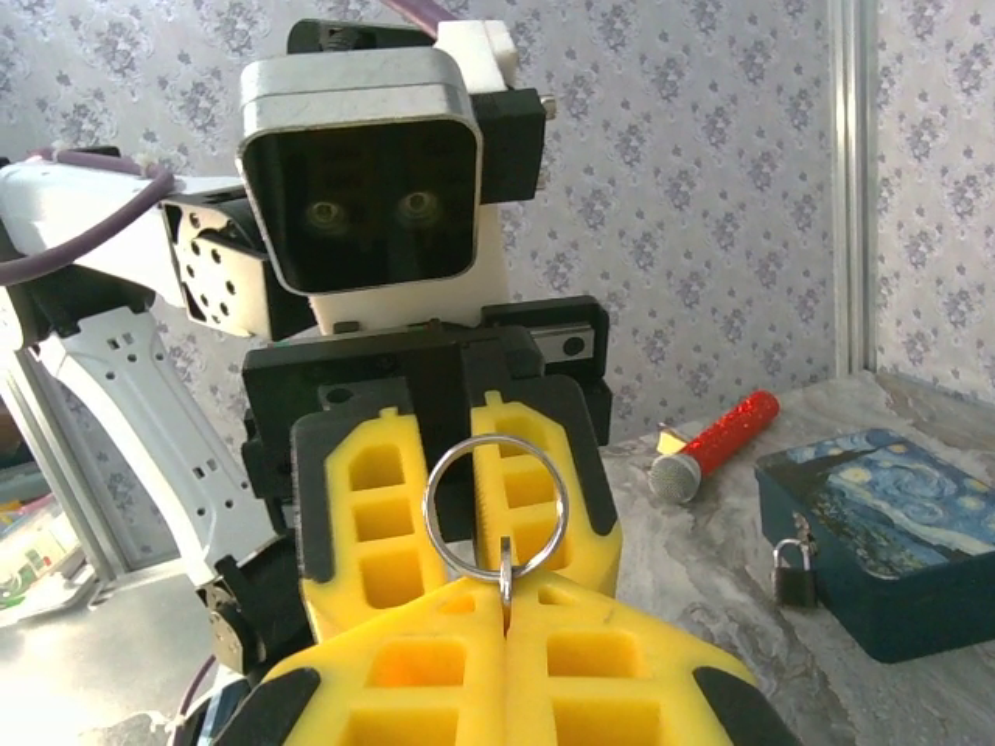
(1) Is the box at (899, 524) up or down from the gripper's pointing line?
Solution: Down
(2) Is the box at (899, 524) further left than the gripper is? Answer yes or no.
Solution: No
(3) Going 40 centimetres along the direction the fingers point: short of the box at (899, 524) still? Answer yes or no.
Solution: No
